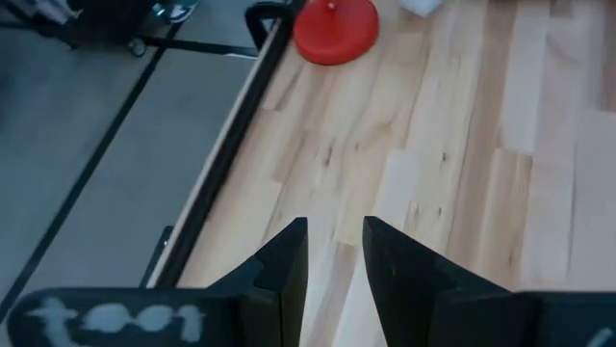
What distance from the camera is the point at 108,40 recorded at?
1.957m

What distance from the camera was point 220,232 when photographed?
447 mm

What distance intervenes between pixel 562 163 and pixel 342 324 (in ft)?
1.098

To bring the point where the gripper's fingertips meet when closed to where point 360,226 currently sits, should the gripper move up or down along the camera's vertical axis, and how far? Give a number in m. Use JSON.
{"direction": "down", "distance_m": 0.045}

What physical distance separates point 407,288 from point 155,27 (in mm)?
2556

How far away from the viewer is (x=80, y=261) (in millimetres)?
1505

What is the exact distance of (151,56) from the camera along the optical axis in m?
2.008

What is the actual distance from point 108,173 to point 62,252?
17.36 inches

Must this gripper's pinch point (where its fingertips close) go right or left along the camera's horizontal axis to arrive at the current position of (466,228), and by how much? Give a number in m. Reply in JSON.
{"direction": "right", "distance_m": 0.180}

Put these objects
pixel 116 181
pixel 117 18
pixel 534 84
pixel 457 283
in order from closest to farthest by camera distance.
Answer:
pixel 457 283, pixel 534 84, pixel 116 181, pixel 117 18

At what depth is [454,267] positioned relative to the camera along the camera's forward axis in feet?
0.227

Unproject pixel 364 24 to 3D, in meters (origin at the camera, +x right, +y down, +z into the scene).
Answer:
(0.090, -0.251, 0.512)

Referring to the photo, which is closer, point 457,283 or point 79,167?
point 457,283

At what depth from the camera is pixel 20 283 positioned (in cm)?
153.4

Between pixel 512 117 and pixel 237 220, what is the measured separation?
40.7 cm

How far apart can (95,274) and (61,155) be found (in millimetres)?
824

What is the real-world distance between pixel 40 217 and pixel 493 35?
215.4 centimetres

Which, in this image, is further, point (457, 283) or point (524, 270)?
point (524, 270)

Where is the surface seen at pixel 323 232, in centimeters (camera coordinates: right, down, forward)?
(1.8, 7.4, 41.5)

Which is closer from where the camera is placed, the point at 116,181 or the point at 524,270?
the point at 524,270

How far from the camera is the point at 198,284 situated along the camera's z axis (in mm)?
423

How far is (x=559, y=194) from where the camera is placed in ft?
1.210

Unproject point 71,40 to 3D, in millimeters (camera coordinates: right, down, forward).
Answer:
(-1634, -937, 2114)

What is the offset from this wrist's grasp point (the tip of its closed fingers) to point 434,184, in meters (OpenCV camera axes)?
(0.153, -0.009, 0.298)

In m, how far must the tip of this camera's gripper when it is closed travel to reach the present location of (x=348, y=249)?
0.301

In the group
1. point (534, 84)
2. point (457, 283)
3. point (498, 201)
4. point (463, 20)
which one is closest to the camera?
point (457, 283)

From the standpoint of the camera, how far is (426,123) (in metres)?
0.445
